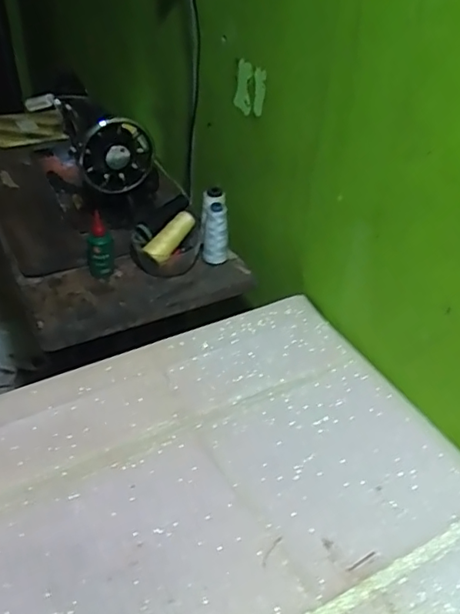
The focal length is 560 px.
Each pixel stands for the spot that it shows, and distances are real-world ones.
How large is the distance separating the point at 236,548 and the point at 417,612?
19.0cm

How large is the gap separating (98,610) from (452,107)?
24.62 inches

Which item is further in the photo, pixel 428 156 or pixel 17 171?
pixel 17 171

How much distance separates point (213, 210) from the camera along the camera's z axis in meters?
0.960

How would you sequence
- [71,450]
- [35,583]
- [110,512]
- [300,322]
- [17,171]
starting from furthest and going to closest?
[17,171], [300,322], [71,450], [110,512], [35,583]

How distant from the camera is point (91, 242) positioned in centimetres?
91.7

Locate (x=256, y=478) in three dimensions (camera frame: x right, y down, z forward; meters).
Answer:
(0.032, 0.208, 0.679)

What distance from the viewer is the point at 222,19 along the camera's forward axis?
2.940 feet

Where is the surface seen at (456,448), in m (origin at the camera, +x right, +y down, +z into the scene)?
(0.289, 0.180, 0.718)

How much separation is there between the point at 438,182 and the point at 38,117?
107.7 cm

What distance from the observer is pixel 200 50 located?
95.2 centimetres

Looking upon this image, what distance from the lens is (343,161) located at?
76.8cm

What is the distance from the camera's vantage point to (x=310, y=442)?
2.375 feet

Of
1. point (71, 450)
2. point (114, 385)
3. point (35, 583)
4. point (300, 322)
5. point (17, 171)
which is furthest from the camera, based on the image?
point (17, 171)

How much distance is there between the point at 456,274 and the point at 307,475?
297 millimetres

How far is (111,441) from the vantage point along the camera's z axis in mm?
713

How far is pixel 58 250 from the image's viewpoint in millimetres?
1004

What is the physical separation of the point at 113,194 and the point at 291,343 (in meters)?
0.429

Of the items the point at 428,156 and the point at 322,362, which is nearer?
the point at 428,156

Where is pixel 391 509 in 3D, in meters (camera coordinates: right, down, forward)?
(0.186, 0.233, 0.649)

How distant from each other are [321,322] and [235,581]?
1.400 ft

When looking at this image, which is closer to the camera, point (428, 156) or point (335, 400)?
point (428, 156)

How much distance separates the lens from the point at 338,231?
824 millimetres
